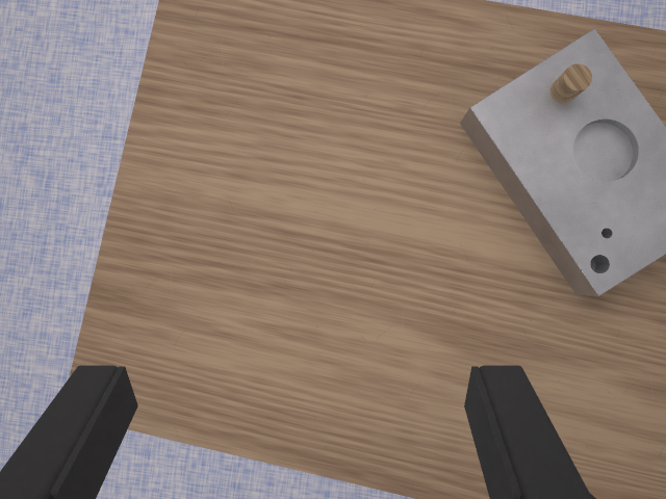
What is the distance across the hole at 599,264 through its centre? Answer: about 0.5 inches
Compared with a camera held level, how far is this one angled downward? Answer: about 85 deg
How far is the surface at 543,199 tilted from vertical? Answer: about 90 deg
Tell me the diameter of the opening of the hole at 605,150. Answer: about 1.9 inches
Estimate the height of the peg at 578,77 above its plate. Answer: about 0.9 inches
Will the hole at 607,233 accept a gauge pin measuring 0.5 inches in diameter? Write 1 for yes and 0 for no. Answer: 0
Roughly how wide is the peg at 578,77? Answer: about 0.8 inches
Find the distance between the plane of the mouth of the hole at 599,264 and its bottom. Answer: about 0.8 inches
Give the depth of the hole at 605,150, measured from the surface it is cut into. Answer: about 0.3 inches
